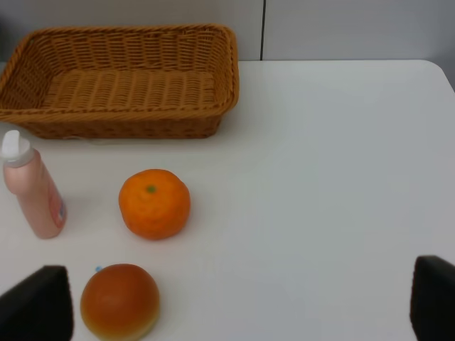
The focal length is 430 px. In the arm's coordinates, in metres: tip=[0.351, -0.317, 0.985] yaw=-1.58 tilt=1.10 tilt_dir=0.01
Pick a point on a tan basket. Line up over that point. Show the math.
Tan basket: at (121, 127)
Going straight down, the gripper lands: below the image
Gap right in the image ≈ -0.137 m
Gap up in the image ≈ 0.321 m
Image right, in the arm's axes = (cos(yaw), sin(yaw)) = (cos(-1.58), sin(-1.58)) = (-0.009, -1.000)
Image up, in the arm's axes = (-sin(yaw), cos(yaw)) = (1.000, -0.009)
Move = gap right × image right + gap up × image up = -0.137 × (-0.009, -1.000) + 0.321 × (1.000, -0.009) = (0.322, 0.134) m
Goal = tip + move = (0.351, -0.317) + (0.322, 0.134) = (0.673, -0.183) m
Length of the move = √(0.322² + 0.134²) = 0.349 m
Already lined up (within 0.02 m)? 0.349 ≥ 0.02, so no
